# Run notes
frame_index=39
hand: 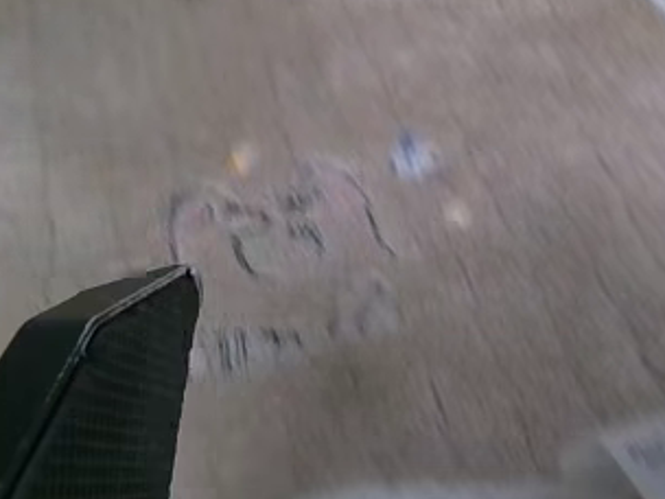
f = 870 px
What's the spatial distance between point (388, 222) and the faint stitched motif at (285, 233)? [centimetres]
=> 2 cm.
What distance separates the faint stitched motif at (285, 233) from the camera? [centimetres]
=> 17 cm.
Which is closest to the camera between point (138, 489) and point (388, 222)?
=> Point (138, 489).
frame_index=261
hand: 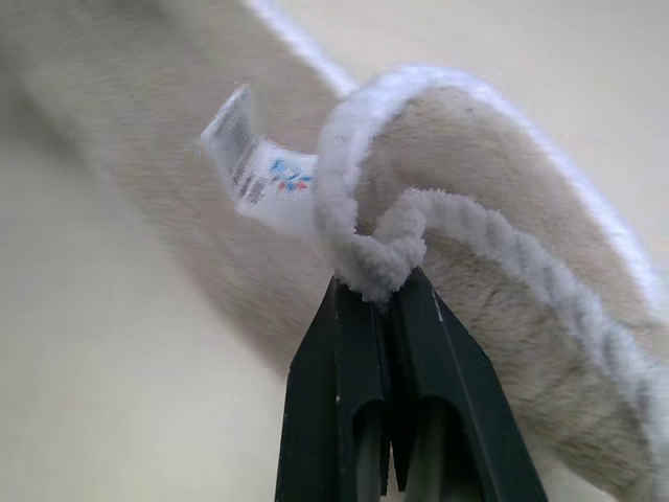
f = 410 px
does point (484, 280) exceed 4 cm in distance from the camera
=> Yes.
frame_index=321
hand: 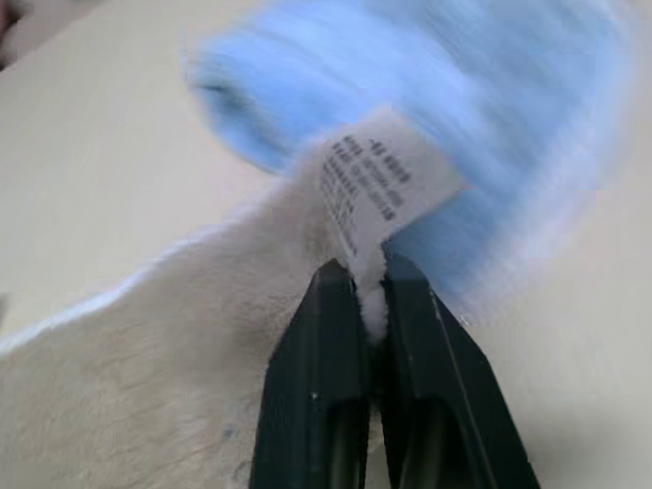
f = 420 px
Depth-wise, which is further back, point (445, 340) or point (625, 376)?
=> Point (625, 376).
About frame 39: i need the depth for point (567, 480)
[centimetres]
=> 13 cm.
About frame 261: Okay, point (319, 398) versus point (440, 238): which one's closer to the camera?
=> Point (319, 398).
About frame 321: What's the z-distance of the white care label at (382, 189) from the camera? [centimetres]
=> 8 cm.
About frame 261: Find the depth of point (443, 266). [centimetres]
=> 9 cm.
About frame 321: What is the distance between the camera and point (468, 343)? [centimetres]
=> 7 cm.
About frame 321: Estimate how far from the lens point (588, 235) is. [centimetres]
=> 12 cm.
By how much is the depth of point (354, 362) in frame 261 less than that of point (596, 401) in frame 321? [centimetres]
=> 5 cm.
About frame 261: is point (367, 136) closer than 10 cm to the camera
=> Yes.
